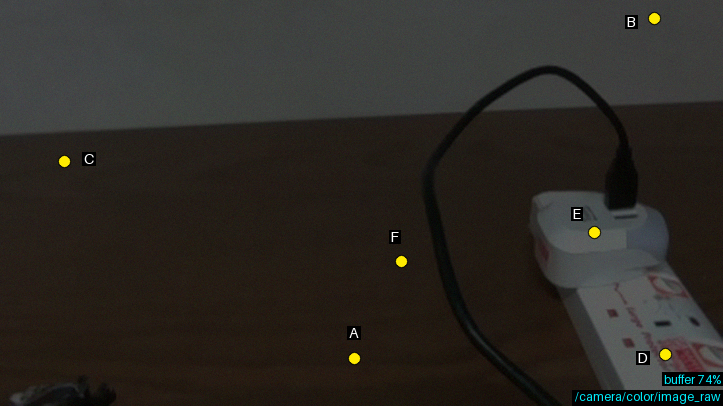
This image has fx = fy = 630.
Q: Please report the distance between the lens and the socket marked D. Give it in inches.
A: 11.3 inches.
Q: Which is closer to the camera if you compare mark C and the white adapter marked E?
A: The white adapter marked E.
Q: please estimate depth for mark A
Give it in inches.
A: 13.1 inches.
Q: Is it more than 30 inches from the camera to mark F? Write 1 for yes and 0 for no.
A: 0
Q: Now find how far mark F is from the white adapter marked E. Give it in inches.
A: 5.1 inches.
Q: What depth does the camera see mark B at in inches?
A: 22.3 inches.
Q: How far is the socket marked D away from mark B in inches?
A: 15.5 inches.
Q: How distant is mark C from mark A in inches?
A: 14.3 inches.
